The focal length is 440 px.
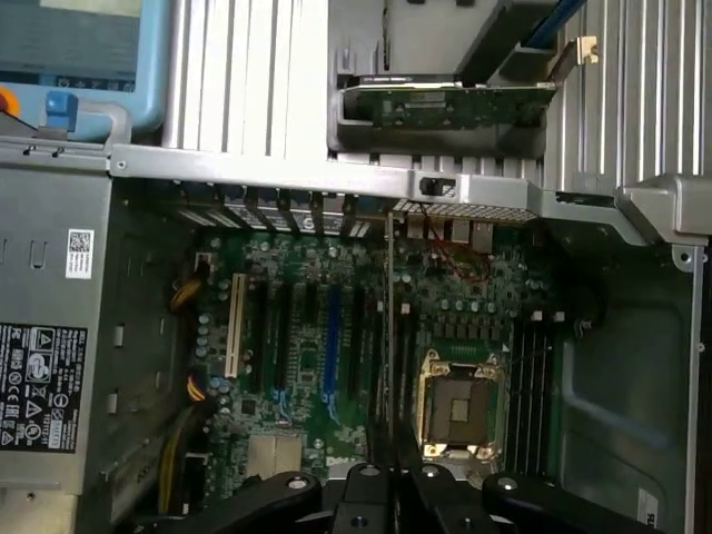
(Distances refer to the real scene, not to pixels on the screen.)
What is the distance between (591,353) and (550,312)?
48mm

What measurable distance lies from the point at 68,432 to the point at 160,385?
3.81 inches

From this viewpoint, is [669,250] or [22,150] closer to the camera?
[22,150]

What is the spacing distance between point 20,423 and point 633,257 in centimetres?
38.1

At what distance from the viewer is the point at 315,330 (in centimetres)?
38.0

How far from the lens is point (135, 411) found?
0.28 metres

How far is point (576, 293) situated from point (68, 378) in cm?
37.4

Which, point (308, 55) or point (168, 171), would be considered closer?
point (168, 171)

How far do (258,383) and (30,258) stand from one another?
0.653ft

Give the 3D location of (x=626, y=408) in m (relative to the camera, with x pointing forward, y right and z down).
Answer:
(0.308, 0.193, 0.097)

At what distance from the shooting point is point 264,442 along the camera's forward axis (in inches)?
14.40

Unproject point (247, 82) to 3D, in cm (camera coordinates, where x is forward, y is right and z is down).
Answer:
(40.4, -10.0, -17.6)

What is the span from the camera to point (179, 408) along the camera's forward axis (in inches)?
14.26

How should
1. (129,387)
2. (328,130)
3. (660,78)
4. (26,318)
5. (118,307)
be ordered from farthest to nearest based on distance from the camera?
(660,78) → (328,130) → (129,387) → (118,307) → (26,318)

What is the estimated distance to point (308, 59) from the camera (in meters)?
0.41

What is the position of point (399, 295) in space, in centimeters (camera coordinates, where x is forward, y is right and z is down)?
(38.5, 3.9, 2.0)

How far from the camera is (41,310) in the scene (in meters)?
0.22

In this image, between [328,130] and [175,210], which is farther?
[328,130]

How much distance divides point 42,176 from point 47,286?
5.8 cm

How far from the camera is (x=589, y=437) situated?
0.35 meters

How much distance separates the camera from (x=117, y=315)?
248 millimetres

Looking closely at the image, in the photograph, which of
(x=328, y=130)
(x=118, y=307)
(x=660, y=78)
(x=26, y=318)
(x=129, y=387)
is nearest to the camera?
(x=26, y=318)

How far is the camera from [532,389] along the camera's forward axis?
15.27 inches
